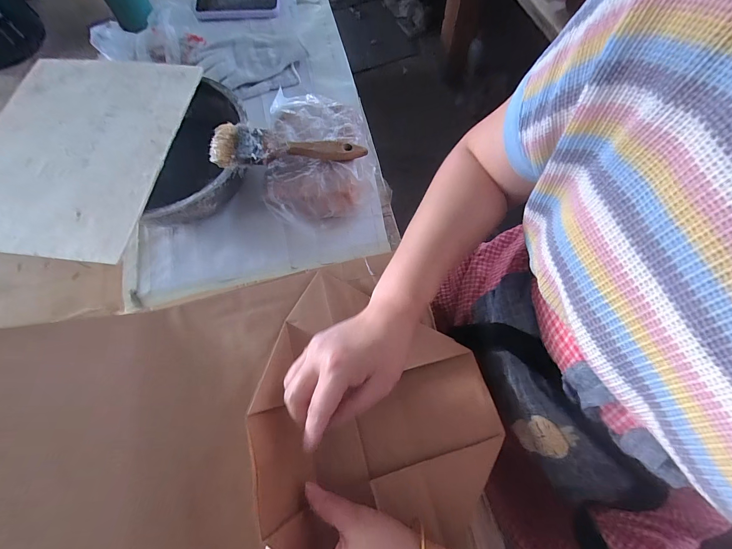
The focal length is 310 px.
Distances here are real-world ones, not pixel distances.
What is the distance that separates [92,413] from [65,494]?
0.213 feet

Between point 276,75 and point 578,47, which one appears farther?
point 276,75

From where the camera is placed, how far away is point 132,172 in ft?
1.146

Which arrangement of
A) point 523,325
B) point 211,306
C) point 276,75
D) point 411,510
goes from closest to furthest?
1. point 411,510
2. point 523,325
3. point 211,306
4. point 276,75

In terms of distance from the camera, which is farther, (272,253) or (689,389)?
(272,253)

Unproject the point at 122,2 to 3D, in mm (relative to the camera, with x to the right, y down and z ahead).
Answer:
(-443, -496, 562)

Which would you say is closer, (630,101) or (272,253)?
(630,101)

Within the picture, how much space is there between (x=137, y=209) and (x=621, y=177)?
1.409 ft

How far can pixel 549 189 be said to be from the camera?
0.253 meters

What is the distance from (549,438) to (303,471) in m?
0.237

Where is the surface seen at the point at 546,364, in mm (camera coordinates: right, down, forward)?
(173, 86, 296)

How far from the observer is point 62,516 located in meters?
0.263

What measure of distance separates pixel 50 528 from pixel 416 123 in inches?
64.56

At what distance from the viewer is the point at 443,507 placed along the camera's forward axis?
278mm

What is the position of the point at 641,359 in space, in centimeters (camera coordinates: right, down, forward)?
(17.2, 5.3, 19.3)

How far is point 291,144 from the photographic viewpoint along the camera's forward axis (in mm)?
358

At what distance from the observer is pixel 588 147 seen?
0.212 meters

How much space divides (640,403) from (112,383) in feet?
1.493

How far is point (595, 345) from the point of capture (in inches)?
8.39

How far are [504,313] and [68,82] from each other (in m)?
0.633

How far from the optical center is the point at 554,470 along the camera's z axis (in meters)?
0.308

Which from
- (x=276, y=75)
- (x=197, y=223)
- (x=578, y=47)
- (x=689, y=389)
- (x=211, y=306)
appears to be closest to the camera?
(x=689, y=389)

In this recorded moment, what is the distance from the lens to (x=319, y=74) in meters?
0.529
